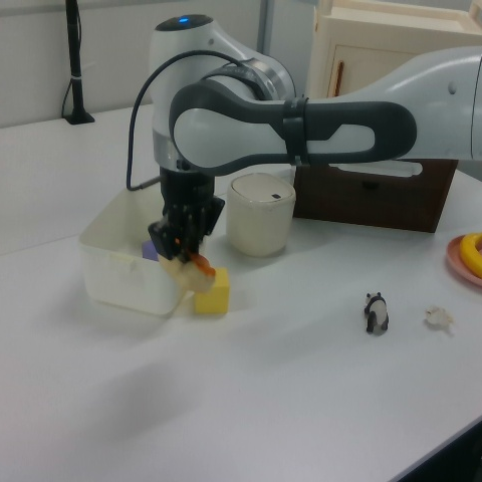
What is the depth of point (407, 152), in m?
0.596
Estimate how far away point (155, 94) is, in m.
0.736
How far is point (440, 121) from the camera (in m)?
0.577
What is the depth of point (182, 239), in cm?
88.9
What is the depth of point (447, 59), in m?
0.585
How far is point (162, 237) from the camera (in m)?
0.833
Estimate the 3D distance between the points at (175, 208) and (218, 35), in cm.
24.0
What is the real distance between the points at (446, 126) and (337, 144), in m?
0.102
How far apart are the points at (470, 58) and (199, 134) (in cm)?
27.1
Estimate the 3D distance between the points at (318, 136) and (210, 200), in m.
0.313
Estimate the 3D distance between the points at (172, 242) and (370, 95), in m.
0.377
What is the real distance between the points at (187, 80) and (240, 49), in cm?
7.1
